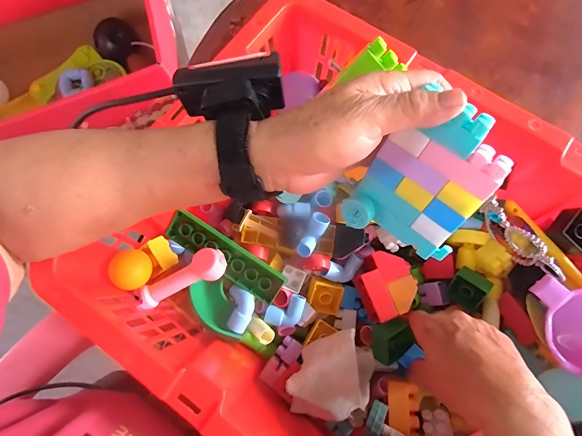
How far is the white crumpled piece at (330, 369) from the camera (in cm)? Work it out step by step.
Endpoints: (338, 331), (338, 421)
True span: about 8.3 cm
Apparent span = 421 - 331 = 90 px
Focal length: about 340 px
Depth = focal length * true span / apparent span = 340 * 8.3 / 90 = 31.4 cm
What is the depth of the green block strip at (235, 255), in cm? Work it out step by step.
Endpoints: (171, 220), (278, 292)
True span: about 12.9 cm
Apparent span = sqrt((278 - 171)^2 + (292 - 220)^2) = 129 px
Depth = focal length * true span / apparent span = 340 * 12.9 / 129 = 34.0 cm
